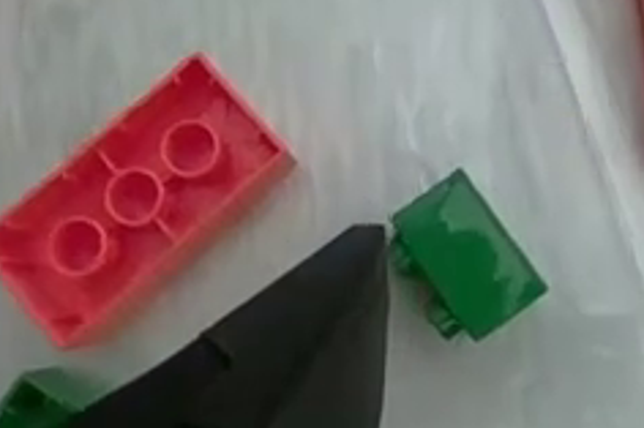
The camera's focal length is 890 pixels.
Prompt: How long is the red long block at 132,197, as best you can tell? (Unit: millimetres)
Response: approx. 65 millimeters

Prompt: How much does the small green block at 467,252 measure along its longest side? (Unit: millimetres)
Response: approx. 31 millimeters

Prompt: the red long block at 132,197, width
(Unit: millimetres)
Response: approx. 35 millimeters

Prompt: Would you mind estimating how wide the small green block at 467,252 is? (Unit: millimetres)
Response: approx. 21 millimeters

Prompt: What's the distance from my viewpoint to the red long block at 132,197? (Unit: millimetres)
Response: approx. 199 millimeters

